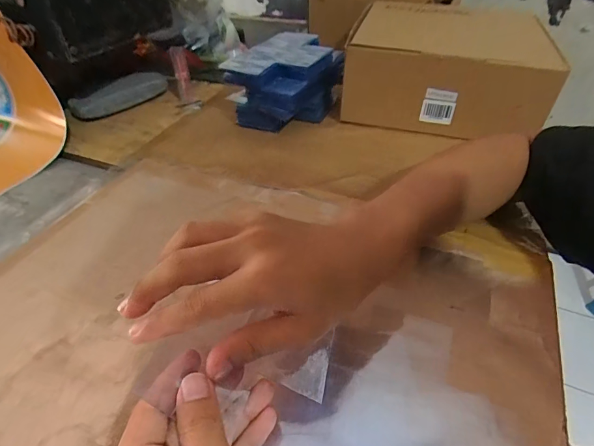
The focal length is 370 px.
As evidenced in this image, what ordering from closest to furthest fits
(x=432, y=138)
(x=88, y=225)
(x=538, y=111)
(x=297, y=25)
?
1. (x=88, y=225)
2. (x=538, y=111)
3. (x=432, y=138)
4. (x=297, y=25)

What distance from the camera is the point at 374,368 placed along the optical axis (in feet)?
0.870

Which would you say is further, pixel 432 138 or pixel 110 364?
pixel 432 138

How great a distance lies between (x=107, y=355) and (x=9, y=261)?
0.168 meters

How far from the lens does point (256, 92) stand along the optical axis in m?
0.517

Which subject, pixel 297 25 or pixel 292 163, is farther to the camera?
pixel 297 25

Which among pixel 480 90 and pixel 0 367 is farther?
pixel 480 90

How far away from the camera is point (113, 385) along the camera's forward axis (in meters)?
0.261

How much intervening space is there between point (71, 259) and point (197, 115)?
12.89 inches

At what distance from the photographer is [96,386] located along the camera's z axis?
0.260 m

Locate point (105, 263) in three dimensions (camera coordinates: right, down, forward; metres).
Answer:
(-0.180, 0.038, 0.349)

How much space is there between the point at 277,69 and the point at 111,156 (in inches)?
10.34

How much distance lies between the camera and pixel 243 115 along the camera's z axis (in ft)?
1.782

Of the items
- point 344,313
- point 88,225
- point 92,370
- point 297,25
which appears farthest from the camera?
point 297,25

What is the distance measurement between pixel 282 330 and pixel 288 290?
0.029 metres

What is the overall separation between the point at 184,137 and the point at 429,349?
421 mm

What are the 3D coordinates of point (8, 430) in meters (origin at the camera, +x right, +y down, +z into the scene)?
(-0.188, 0.134, 0.240)

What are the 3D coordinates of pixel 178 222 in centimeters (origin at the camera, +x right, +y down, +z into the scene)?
(-12.6, 0.0, 39.2)

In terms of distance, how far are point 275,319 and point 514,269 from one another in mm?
235

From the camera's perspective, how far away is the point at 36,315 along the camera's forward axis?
0.305 m

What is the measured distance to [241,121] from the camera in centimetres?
54.8

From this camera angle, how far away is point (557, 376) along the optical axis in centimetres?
26.1

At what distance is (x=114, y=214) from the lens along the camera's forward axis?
1.331 feet
